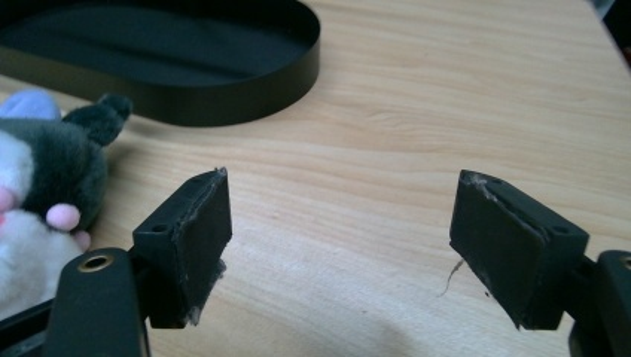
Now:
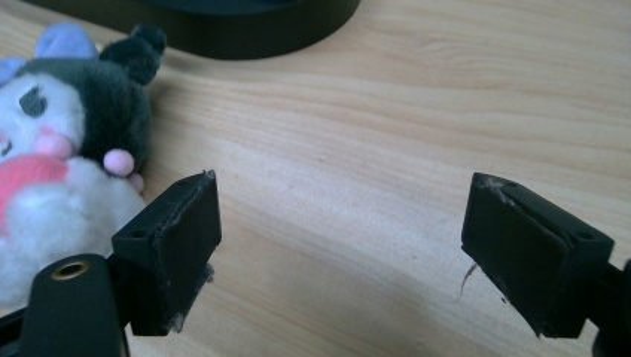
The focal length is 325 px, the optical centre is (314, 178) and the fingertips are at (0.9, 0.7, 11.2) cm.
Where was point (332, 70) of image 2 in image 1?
[289, 136]
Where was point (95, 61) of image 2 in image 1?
[56, 122]
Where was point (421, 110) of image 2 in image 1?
[371, 171]
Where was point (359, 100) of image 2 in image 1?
[313, 162]
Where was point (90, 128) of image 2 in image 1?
[37, 182]
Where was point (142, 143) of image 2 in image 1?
[92, 199]
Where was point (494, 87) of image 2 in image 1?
[436, 150]
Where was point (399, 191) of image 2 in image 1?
[349, 245]
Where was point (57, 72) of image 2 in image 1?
[13, 129]
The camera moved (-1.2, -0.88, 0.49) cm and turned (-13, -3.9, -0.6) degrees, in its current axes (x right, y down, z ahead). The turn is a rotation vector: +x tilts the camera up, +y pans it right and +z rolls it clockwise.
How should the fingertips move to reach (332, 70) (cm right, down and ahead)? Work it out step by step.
In image 1: (289, 136)
Lens distortion: small
With the camera's turn undone = (289, 136) rotated by (13, 3.9, 0.6) degrees = (311, 57)
Parallax in x = 311 - 332 = -21 px
Pixels from centre = 311 - 314 = -3 px
Depth = (focal length × move right - pixels from centre × move ahead) / parallax = (325 × (-1.2) - (-3) × 0.49) / (-21) = (-390 - (-1.47)) / (-21) = -388.53 / (-21) = 18.5 cm
Right of the camera = (x - centre x) × depth / focal length = (332 - 314) × 18.5 / 325 = 1.0 cm
Down from the camera = (y - centre y) × depth / focal length = (70 - 178) × 18.5 / 325 = -6.1 cm
Offset = (right, down, depth) - fingertips = (1.0, -6.1, 18.5) - (0.9, 0.7, 11.2) = (0.1, -6.8, 7.3) cm
Between the fingers? no
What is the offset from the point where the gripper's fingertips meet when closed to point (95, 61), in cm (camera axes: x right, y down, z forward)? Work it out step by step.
In image 1: (56, 122)
Lens distortion: small, but there's too little parallax to triangulate reliably
Depth ≈ 13.0 cm
Right of the camera = (x - centre x) × depth / focal length = (95 - 314) × 13.0 / 325 = -8.8 cm
Down from the camera = (y - centre y) × depth / focal length = (61 - 178) × 13.0 / 325 = -4.7 cm
Offset = (right, down, depth) - fingertips = (-8.8, -4.7, 13.0) - (0.9, 0.7, 11.2) = (-9.7, -5.4, 1.8) cm
Between the fingers? no
